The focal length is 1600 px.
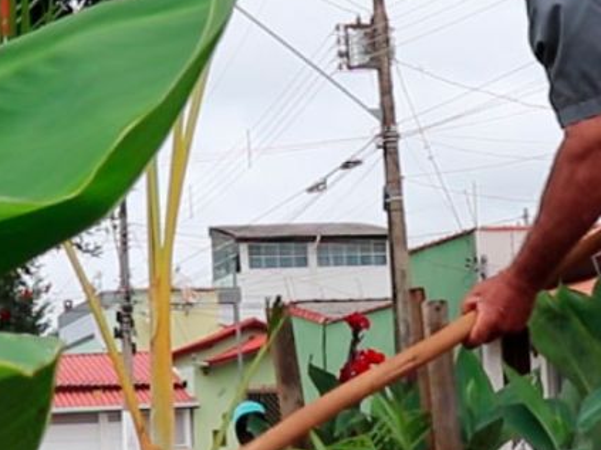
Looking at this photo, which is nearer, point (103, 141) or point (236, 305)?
point (103, 141)

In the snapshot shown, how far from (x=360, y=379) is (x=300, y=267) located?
229ft

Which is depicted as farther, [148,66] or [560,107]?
[560,107]

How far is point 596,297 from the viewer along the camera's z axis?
4.61 m

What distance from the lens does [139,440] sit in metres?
2.79

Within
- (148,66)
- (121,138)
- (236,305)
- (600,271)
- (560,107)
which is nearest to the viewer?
(121,138)

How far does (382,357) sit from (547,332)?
0.52 meters

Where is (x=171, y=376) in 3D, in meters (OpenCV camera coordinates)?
(-0.22, 0.26, 2.80)

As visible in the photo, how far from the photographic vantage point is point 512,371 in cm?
487

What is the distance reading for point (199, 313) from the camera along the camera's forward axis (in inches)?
2434

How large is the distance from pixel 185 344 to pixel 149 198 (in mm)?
52207

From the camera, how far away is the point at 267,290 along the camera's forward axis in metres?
69.4

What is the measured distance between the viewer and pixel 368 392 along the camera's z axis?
243 cm

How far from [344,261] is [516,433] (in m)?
69.0

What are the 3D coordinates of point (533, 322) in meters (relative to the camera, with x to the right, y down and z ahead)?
(0.68, 0.29, 4.67)

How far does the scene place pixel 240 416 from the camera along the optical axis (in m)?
5.89

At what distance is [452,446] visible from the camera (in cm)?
444

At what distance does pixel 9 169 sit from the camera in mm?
650

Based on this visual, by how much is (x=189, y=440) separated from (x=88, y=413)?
15.0 feet

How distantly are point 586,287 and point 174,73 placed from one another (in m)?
19.2

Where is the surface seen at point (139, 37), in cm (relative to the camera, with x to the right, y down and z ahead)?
(-7, -8, 68)

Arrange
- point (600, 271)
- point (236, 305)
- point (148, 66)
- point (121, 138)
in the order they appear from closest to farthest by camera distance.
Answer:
point (121, 138) < point (148, 66) < point (600, 271) < point (236, 305)

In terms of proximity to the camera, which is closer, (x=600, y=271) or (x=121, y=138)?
(x=121, y=138)
